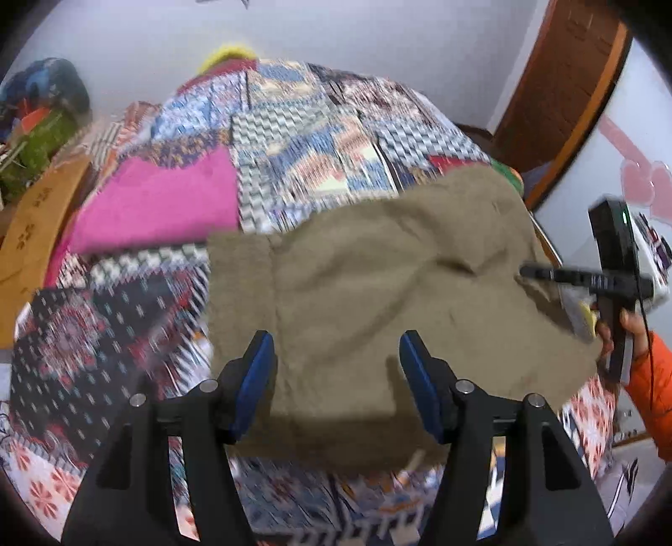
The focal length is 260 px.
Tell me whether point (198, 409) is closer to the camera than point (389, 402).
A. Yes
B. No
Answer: A
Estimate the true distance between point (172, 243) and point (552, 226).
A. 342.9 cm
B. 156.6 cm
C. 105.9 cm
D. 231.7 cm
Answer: B
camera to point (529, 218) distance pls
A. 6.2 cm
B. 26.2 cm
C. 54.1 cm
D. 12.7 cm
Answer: B
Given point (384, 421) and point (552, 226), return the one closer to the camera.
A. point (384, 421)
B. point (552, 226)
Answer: A
